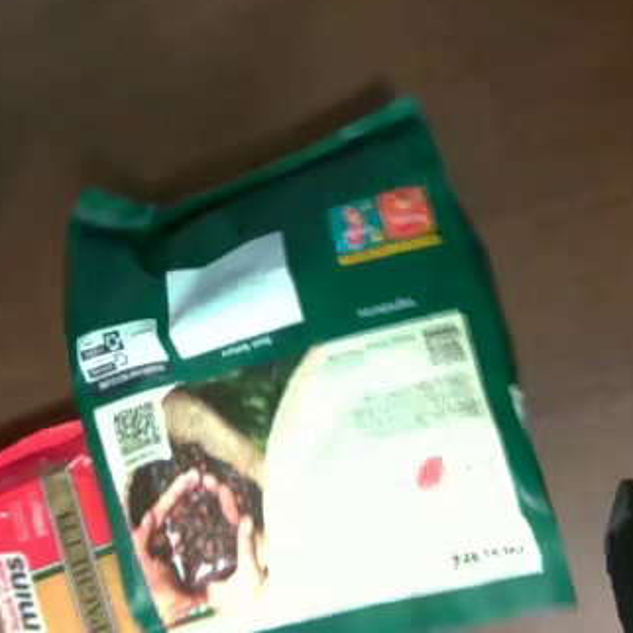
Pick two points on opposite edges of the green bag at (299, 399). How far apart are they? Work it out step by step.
Real size ~ 19.3 cm
Edge pixels: (93, 454), (509, 345)
Apparent size = sqrt((509 - 93)**2 + (454 - 345)**2) = 430 px
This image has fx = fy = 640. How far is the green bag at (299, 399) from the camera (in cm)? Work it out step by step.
Distance from the camera = focal length * real size / apparent size = 640 * 19.3 / 430 = 28.7 cm
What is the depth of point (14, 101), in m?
0.419
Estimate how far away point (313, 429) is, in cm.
27.2
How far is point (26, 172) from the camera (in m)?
0.408
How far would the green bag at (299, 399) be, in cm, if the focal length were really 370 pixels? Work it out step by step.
Distance from the camera = focal length * real size / apparent size = 370 * 19.3 / 430 = 16.6 cm
